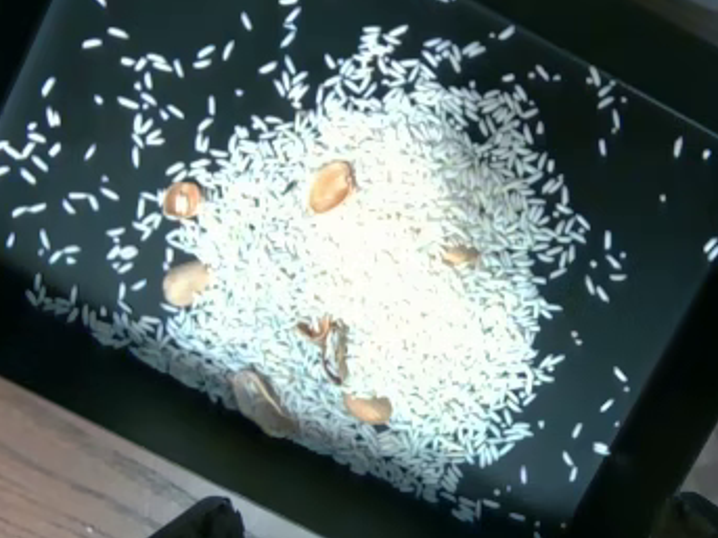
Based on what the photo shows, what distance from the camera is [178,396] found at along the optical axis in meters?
0.253

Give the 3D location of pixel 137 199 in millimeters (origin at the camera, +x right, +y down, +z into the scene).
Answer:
(-78, -24, 255)

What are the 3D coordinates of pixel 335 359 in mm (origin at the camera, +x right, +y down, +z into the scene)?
(-8, 33, 248)

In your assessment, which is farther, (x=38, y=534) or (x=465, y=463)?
(x=38, y=534)

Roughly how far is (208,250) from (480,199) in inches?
3.89

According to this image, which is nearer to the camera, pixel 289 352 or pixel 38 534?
pixel 289 352

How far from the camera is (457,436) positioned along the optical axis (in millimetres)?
246

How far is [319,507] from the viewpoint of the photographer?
227 mm

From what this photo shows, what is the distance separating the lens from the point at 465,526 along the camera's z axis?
9.73 inches

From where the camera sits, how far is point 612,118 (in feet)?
0.764

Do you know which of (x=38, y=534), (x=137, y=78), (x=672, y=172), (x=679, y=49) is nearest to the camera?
(x=679, y=49)

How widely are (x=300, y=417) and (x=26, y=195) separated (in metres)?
0.127

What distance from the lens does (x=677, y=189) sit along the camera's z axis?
0.760 ft

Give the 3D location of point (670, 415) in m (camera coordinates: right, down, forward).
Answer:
(0.108, 0.051, 0.223)

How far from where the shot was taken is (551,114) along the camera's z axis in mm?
235

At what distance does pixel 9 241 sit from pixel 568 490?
8.82 inches

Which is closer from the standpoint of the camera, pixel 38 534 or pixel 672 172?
pixel 672 172

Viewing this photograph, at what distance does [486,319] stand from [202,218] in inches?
4.25

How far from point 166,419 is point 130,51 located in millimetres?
129

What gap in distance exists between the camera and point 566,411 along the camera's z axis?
24.1cm

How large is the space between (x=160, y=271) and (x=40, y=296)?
4.5 centimetres

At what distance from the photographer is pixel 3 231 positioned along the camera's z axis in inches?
10.34

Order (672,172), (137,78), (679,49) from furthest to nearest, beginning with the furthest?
(137,78), (672,172), (679,49)
